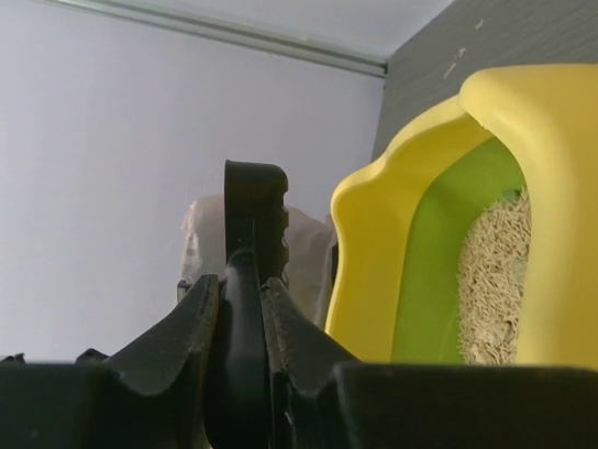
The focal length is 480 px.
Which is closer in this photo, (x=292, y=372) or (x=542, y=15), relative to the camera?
(x=292, y=372)

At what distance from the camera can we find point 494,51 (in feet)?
1.633

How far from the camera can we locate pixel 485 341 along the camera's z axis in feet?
1.233

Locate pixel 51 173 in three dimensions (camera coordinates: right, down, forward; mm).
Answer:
(-437, -91, 796)

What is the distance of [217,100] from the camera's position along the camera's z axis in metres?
0.848

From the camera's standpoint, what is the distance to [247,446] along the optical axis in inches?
3.53

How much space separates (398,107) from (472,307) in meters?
0.415

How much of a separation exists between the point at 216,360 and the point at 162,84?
32.03 inches

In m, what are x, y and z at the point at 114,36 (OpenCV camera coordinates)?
(-0.326, -0.332, 0.808)

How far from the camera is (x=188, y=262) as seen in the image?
395 millimetres

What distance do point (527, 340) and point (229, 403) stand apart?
11.0 centimetres

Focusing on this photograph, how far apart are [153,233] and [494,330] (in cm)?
62.1

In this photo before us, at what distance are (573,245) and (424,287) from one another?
0.847ft

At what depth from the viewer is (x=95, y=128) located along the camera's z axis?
80.8cm

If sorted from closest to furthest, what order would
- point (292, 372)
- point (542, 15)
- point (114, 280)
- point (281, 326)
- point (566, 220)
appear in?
point (292, 372), point (281, 326), point (566, 220), point (542, 15), point (114, 280)

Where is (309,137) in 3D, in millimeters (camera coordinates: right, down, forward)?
(17, -161, 884)

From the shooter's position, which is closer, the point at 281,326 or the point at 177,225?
the point at 281,326

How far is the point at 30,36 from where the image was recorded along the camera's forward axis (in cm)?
78.0

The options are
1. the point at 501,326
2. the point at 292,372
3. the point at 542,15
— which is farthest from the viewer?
the point at 542,15

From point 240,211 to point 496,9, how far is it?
44.3 centimetres

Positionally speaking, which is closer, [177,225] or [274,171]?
[274,171]

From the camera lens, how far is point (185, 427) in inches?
2.51

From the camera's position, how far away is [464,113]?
0.772ft
